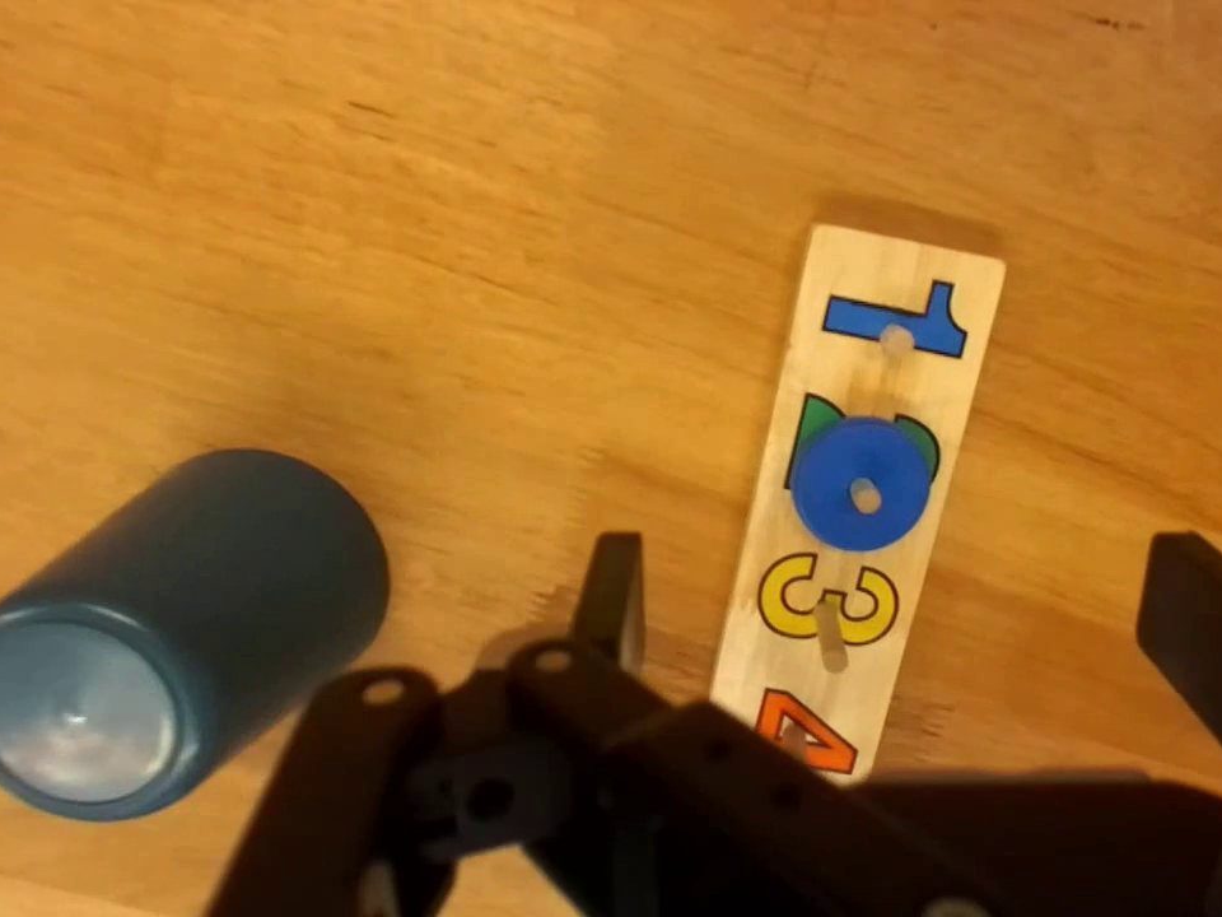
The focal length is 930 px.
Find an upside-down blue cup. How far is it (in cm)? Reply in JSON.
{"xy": [209, 587], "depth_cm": 21.3}
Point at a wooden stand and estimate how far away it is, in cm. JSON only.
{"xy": [844, 371], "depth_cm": 26.4}
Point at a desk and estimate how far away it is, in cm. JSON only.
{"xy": [488, 229], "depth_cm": 25.9}
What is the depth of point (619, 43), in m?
0.247
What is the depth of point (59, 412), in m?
0.271
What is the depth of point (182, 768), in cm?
19.9
